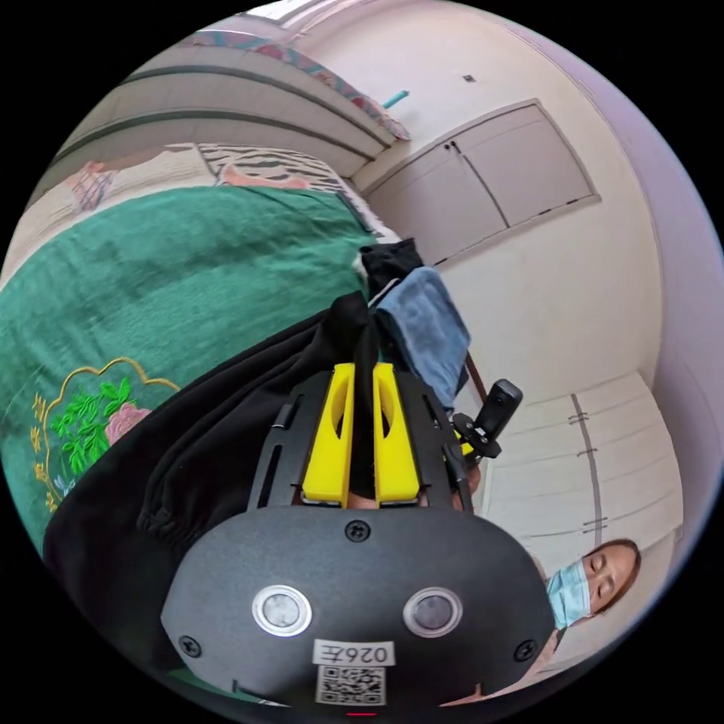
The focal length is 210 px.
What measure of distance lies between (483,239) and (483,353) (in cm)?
168.6

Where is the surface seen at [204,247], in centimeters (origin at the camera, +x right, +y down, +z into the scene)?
(-31.4, -23.4, 30.3)

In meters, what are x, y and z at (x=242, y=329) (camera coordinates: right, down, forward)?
(-0.220, -0.068, 0.342)

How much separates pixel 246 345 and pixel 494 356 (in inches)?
135.41

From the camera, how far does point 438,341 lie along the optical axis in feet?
2.44

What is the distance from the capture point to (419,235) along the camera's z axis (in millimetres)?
2381

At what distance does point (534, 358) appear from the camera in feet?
8.68

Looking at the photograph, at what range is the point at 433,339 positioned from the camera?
722 millimetres

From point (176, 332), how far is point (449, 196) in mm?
2895

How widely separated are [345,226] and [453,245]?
7.531 ft

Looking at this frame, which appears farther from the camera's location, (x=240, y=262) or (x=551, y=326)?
(x=551, y=326)

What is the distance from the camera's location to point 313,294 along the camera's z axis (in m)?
0.49

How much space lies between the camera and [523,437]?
291.2cm

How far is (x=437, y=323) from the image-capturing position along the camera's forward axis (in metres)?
0.73

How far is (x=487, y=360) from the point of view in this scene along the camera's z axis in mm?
3046

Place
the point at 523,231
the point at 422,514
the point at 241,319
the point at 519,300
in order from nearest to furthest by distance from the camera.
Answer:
the point at 422,514 → the point at 241,319 → the point at 523,231 → the point at 519,300

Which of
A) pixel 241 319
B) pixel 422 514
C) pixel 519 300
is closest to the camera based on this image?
pixel 422 514

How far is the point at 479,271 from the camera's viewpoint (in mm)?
2363

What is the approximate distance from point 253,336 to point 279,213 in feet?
1.24

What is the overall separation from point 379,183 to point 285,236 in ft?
8.34

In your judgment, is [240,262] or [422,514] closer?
[422,514]

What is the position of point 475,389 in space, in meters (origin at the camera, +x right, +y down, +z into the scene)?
(1.609, 0.316, 2.829)

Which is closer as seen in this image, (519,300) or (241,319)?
(241,319)
